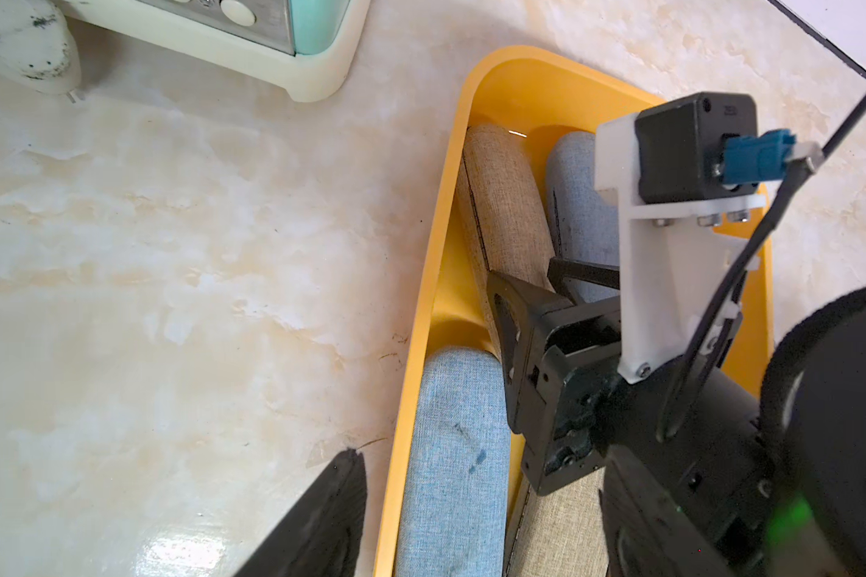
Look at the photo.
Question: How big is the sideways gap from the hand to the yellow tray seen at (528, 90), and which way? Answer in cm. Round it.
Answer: right by 3

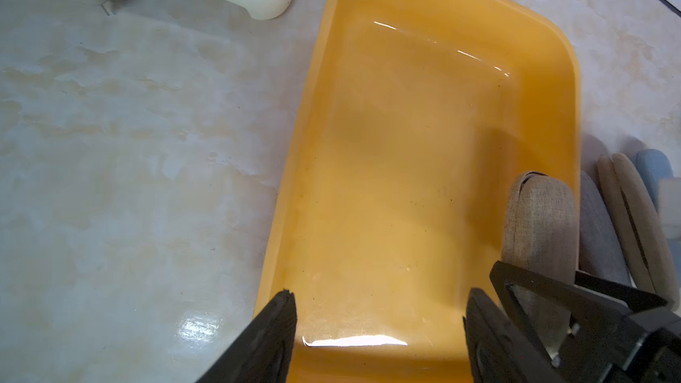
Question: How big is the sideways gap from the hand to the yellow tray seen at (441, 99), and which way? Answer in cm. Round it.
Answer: right by 7

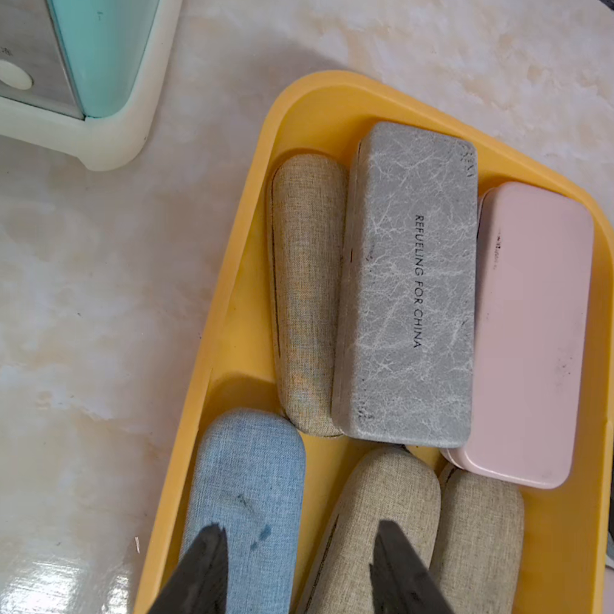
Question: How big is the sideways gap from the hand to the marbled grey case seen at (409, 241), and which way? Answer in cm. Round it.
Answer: right by 6

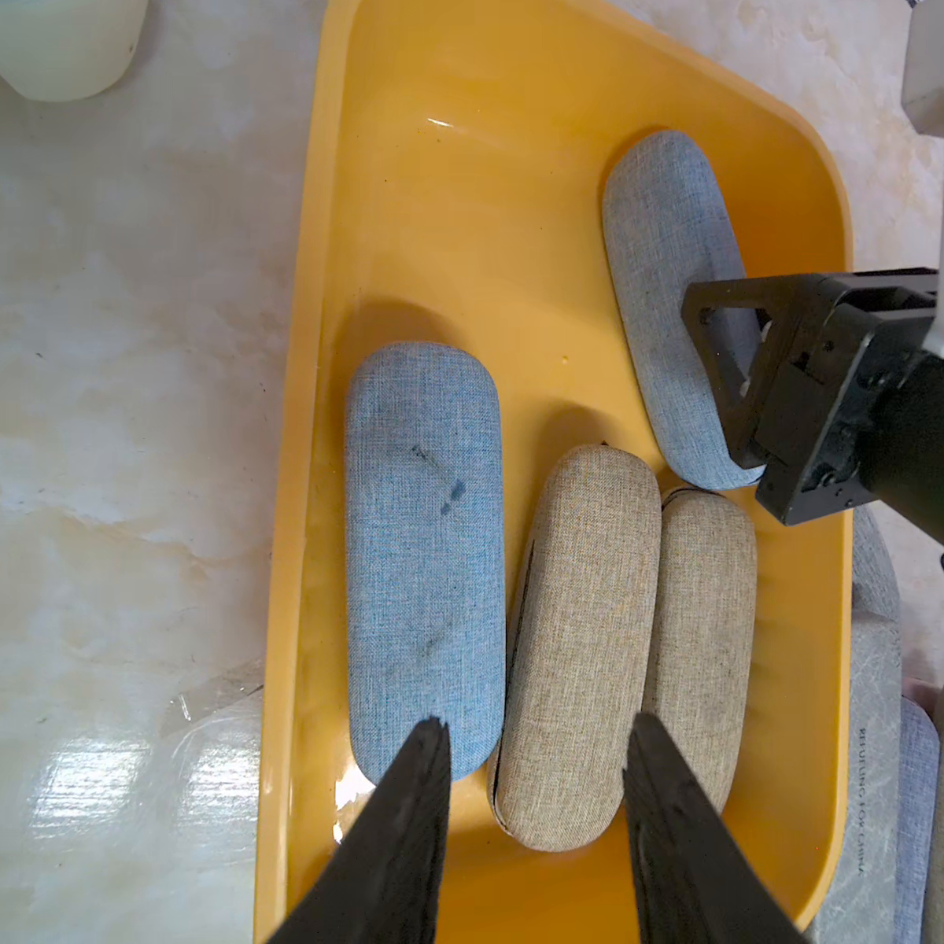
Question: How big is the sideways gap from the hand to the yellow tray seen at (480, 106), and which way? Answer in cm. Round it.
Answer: left by 2

